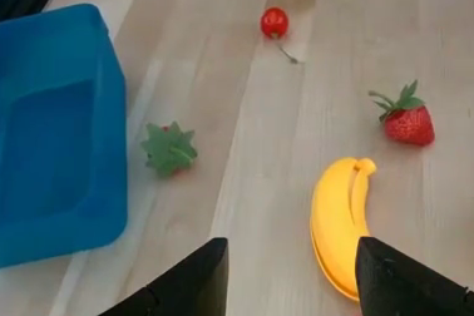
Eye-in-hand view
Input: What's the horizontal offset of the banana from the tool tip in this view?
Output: Close to 0.036 meters right.
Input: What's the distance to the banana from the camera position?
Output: That's 0.236 meters.
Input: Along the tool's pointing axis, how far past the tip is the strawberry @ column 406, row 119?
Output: Still 0.178 meters.
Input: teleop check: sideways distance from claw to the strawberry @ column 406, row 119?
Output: 0.090 meters right, roughly.
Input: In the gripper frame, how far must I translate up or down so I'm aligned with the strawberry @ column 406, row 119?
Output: Approximately 0.004 meters up.
